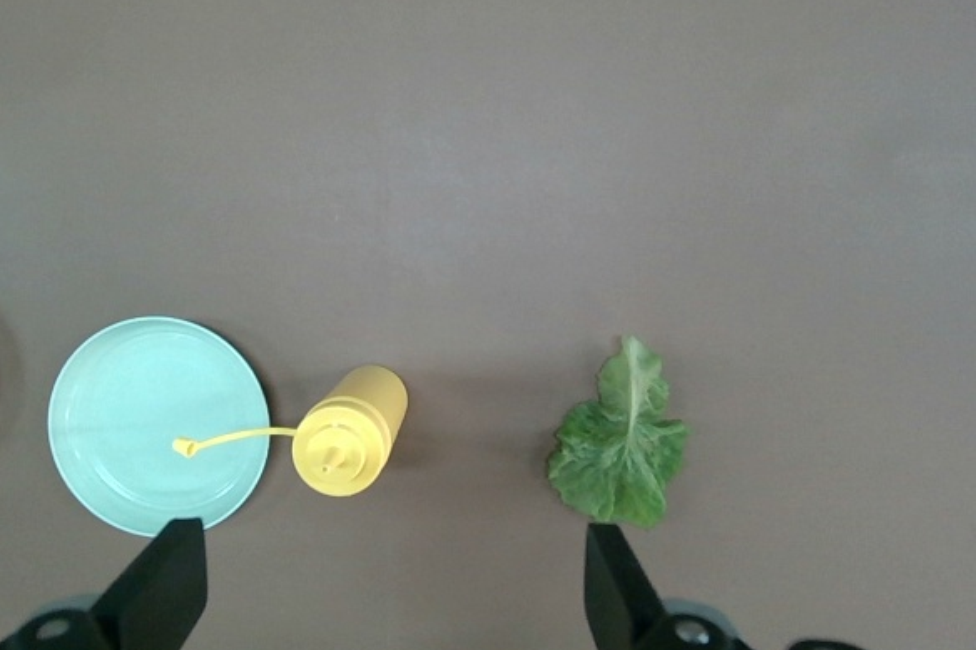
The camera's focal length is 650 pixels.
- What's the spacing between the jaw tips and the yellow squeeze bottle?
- about 25.4 cm
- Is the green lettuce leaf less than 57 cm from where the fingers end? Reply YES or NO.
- YES
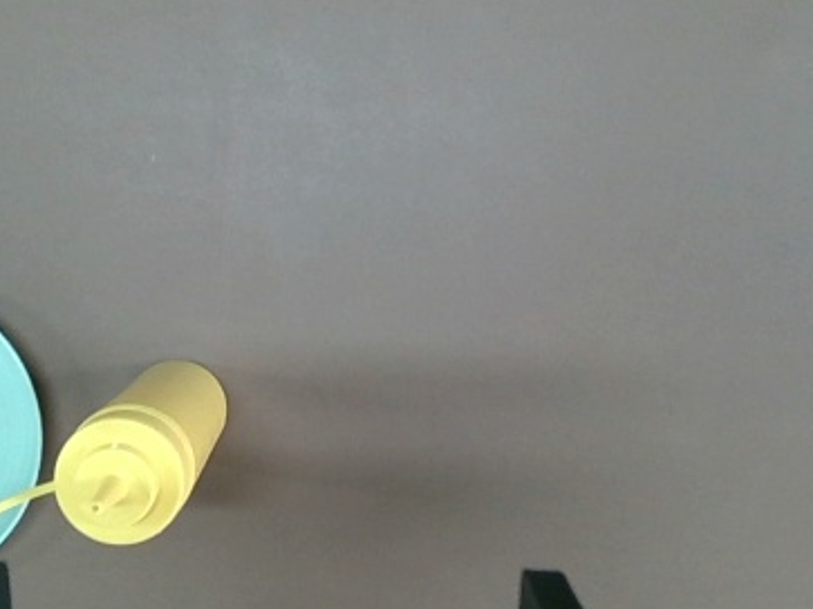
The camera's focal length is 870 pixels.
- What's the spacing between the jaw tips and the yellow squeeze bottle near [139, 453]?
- about 24.7 cm
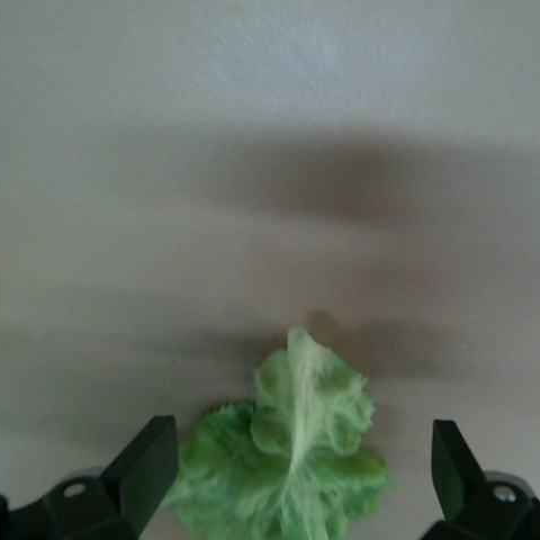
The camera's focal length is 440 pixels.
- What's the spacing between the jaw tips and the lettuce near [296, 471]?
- about 6.9 cm
